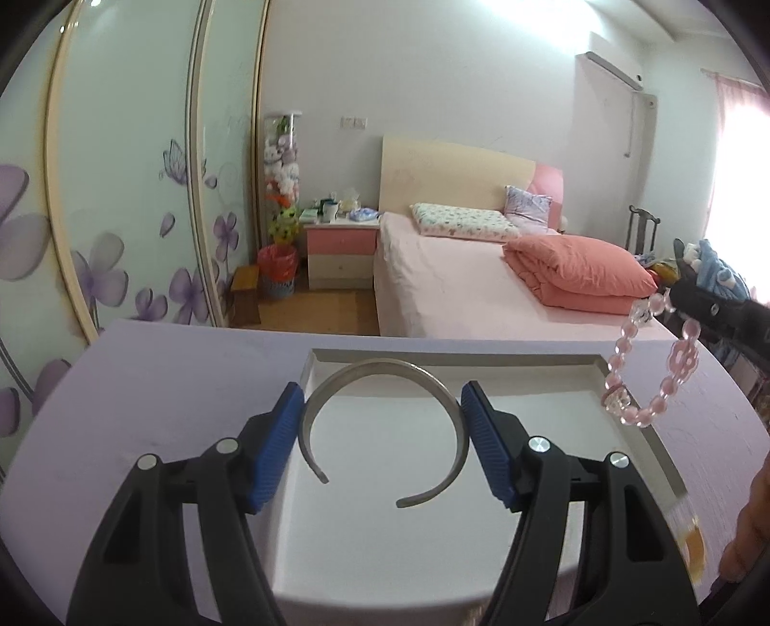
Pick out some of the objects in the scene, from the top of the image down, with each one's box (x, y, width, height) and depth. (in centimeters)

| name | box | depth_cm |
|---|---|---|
| bed | [374, 137, 249, 204] | 114.9 |
| purple patterned pillow | [504, 186, 48, 40] | 190.5 |
| green patterned pillow | [412, 203, 108, 40] | 166.6 |
| pink white nightstand | [304, 218, 75, 72] | 183.8 |
| pink folded quilt | [503, 235, 153, 79] | 99.8 |
| red trash bin | [257, 244, 42, 56] | 170.7 |
| wooden stool | [230, 265, 31, 61] | 148.4 |
| white rectangular tray | [260, 350, 426, 271] | 14.8 |

